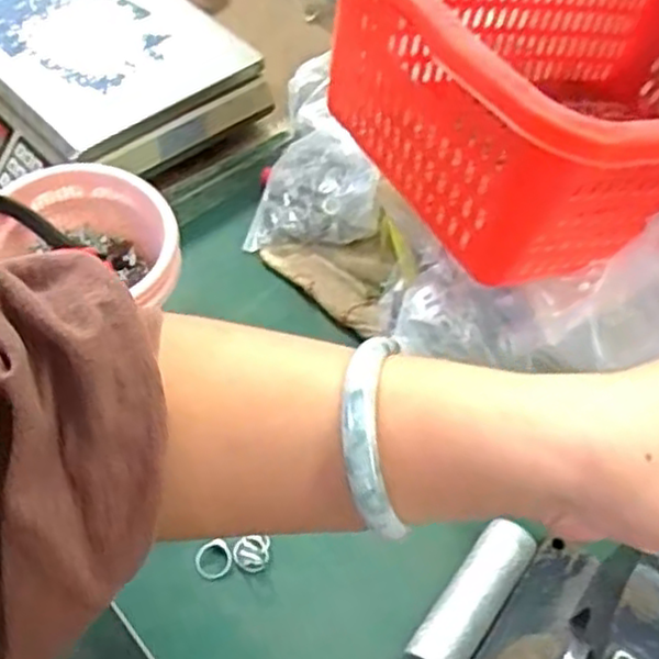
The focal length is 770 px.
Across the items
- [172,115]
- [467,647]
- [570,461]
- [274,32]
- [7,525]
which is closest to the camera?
[570,461]

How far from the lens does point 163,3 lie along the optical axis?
2.763ft

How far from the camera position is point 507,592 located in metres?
0.547

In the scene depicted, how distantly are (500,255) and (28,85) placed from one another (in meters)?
0.504

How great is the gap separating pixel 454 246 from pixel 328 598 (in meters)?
0.272

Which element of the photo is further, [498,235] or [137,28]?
[137,28]

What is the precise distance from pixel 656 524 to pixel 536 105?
0.290 meters

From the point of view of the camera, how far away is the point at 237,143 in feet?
2.806

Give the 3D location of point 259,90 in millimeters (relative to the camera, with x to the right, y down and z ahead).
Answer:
(-72, -244, 806)

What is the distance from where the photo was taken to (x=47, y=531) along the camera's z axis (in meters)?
0.242

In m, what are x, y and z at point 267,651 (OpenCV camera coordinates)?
(-0.044, 0.227, 0.532)

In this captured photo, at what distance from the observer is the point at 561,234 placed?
1.726 feet

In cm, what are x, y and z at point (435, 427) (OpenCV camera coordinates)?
(3.1, 2.9, 23.1)

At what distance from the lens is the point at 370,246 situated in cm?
75.2

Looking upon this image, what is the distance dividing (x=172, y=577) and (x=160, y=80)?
1.600ft

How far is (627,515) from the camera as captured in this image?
0.699 ft

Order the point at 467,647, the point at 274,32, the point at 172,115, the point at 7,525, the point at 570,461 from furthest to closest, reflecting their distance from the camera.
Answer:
the point at 274,32, the point at 172,115, the point at 467,647, the point at 7,525, the point at 570,461

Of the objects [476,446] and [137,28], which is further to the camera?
[137,28]

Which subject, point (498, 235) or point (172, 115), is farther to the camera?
point (172, 115)

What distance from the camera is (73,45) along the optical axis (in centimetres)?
78.1

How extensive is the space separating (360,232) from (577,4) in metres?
0.301

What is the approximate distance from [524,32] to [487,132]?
31.5cm

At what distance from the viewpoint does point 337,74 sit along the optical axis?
633 mm
